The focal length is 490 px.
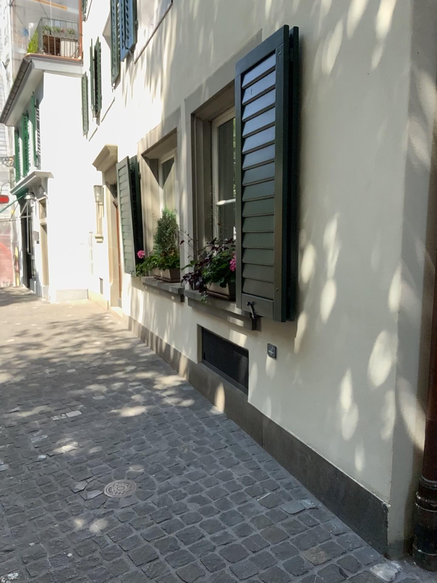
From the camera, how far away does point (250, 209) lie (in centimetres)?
289

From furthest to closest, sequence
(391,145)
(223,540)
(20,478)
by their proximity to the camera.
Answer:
(20,478)
(223,540)
(391,145)

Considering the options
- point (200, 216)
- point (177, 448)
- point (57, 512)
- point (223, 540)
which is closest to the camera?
point (223, 540)

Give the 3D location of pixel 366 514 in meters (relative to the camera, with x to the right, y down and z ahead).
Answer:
(0.66, 1.00, 2.17)

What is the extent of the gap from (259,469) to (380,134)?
1946 millimetres

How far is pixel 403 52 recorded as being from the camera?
1.86 meters

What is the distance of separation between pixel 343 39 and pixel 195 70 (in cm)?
208

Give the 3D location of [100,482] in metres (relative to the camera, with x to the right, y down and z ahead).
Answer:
(-0.68, 1.11, 2.79)

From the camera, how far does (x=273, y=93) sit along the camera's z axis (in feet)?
8.75

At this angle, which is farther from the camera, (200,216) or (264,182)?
(200,216)

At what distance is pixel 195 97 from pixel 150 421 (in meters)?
2.63

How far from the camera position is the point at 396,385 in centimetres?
201

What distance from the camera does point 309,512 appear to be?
2404 millimetres

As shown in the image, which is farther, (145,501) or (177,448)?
(177,448)

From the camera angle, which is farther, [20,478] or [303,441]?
[20,478]

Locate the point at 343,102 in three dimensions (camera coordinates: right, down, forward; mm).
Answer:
(567, -853, 2219)

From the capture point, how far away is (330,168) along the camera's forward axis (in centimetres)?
234

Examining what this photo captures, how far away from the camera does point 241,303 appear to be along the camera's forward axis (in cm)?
330

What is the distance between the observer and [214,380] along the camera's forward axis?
4.11m

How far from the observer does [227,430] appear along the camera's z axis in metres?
3.45

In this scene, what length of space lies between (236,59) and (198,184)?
1.29 meters

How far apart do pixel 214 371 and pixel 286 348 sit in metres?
1.42

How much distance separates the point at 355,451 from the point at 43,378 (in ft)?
11.9
